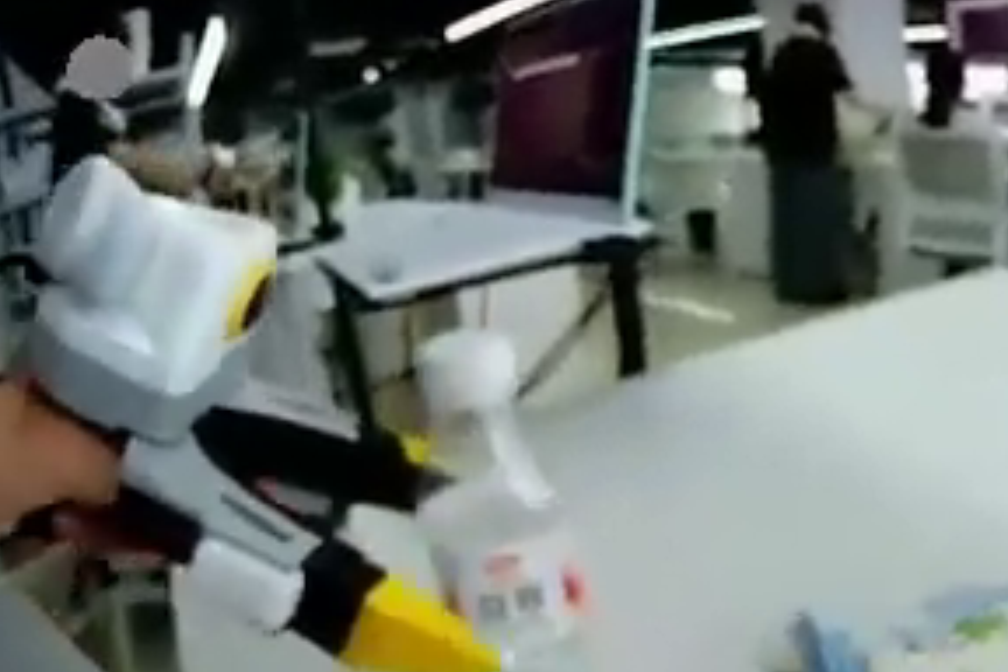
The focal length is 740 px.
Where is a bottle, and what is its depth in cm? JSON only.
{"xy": [498, 533], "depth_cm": 24.8}
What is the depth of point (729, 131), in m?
4.876
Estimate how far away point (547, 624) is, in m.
0.264
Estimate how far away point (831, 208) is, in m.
3.350
